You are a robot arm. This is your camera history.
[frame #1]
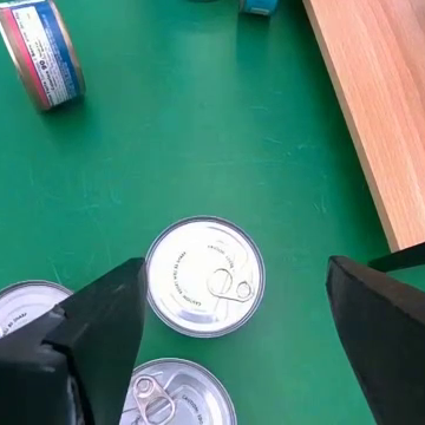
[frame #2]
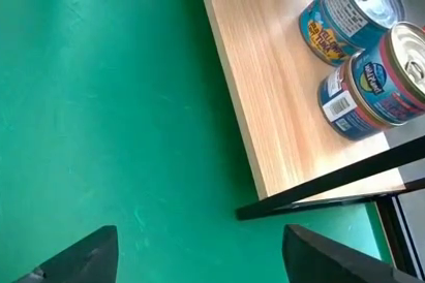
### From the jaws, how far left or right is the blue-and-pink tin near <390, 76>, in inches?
Right: 7.1 inches.

